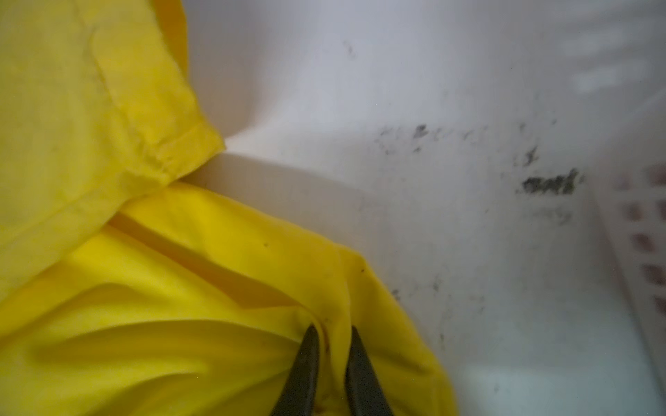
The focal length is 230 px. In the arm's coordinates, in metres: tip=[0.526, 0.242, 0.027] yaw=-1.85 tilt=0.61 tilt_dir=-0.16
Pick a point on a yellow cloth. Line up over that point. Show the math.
Yellow cloth: at (153, 357)
Where the gripper would land: (329, 337)
Offset right in the picture ≈ -0.067 m
Offset up in the picture ≈ -0.005 m
Picture right, in the arm's axes = (cos(yaw), sin(yaw)) = (cos(-1.85), sin(-1.85)) = (-0.276, -0.961)
Picture up, in the arm's axes = (-sin(yaw), cos(yaw)) = (0.961, -0.276)
Move = offset right × picture right + offset up × picture up = -0.067 × (-0.276, -0.961) + (-0.005) × (0.961, -0.276) = (0.014, 0.066) m
Goal = tip + move = (0.526, 0.242) + (0.014, 0.066) = (0.540, 0.308) m
Length of the move = √(0.014² + 0.066²) = 0.067 m
Lined up to begin with (within 0.02 m)? 0.067 ≥ 0.02, so no
